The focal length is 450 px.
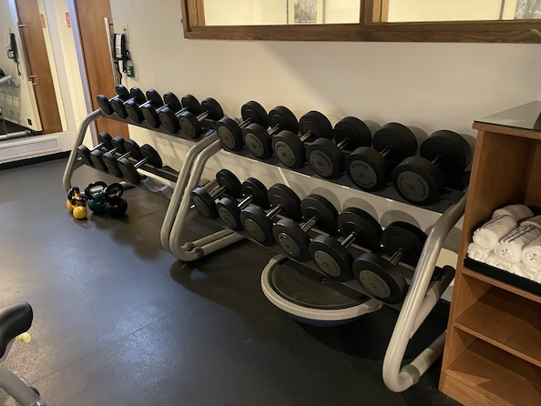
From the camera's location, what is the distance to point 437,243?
1434 millimetres

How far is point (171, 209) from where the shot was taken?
245 centimetres

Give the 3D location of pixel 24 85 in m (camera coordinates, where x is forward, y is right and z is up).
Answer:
(4.39, -2.42, 1.16)

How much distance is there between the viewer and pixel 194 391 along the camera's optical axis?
65.1 inches

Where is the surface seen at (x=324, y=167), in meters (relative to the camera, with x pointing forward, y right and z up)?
(1.79, 0.22, 0.14)

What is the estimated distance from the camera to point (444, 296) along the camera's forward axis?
2069 mm

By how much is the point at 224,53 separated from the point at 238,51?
0.13 metres

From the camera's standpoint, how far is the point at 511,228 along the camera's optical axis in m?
1.35

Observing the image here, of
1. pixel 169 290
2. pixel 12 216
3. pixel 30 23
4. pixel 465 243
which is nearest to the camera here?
pixel 465 243

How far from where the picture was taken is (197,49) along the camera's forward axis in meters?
2.77

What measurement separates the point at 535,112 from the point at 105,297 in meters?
2.00

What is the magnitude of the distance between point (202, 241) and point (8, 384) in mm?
1359

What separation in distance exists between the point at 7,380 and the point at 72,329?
541mm

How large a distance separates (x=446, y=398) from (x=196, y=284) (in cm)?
129

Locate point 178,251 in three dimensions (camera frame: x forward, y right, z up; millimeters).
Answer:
(2457, -509, -268)

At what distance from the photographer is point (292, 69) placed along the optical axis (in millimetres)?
2253

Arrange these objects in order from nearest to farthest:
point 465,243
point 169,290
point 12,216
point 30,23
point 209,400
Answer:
1. point 465,243
2. point 209,400
3. point 169,290
4. point 12,216
5. point 30,23

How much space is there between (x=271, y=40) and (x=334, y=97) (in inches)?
19.3

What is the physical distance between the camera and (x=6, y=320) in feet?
4.62

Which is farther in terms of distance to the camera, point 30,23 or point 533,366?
point 30,23

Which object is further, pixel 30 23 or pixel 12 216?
pixel 30 23

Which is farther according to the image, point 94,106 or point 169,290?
point 94,106

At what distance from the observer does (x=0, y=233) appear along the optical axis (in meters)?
2.96
